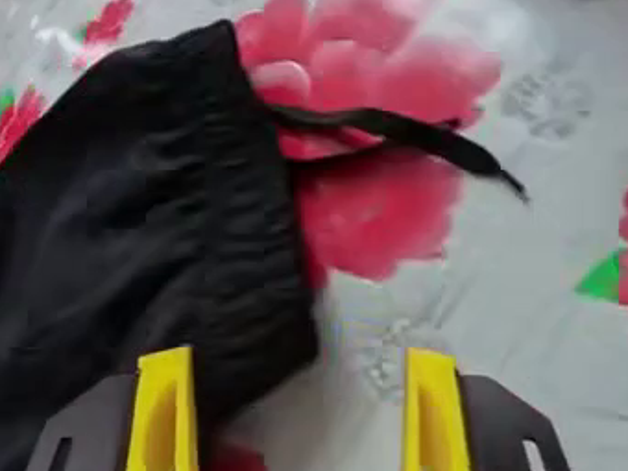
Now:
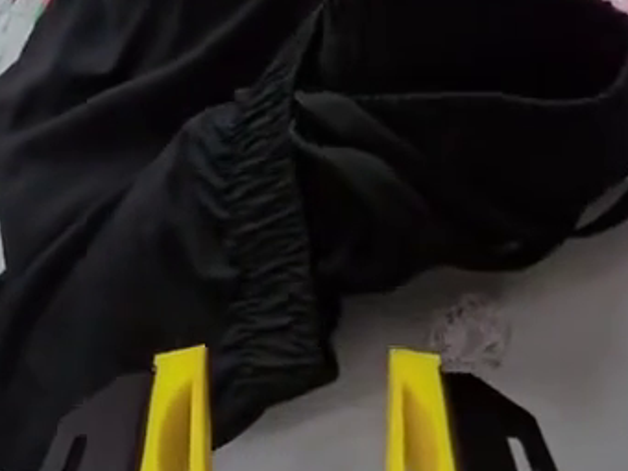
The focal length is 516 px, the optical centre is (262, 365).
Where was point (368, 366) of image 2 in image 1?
out of view
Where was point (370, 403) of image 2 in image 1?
out of view
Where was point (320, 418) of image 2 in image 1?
out of view
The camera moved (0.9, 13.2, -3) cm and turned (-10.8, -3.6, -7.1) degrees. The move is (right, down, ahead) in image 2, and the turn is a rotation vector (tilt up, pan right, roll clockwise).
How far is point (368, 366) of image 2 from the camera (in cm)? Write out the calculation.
Match in image 1: out of view, so can't triangulate
Depth ≈ 23.1 cm
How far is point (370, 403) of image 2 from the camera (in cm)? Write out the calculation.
Match in image 1: out of view, so can't triangulate
Depth ≈ 23.1 cm
